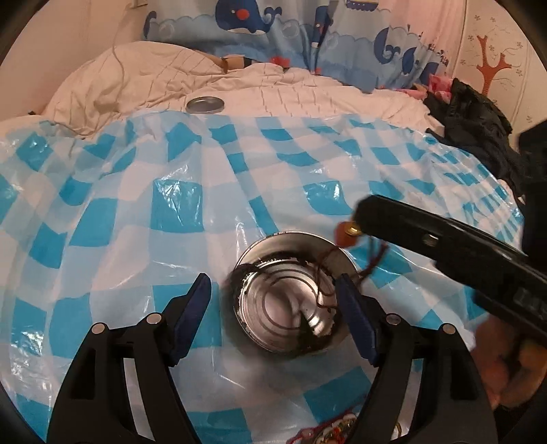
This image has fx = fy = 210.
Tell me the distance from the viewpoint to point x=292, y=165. around 29.5 cm
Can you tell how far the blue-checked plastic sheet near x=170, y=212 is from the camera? around 18.4 cm
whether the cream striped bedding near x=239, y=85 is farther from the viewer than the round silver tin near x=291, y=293 yes
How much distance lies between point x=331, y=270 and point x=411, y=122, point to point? around 79.6 cm
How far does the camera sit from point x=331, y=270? around 16.4 cm
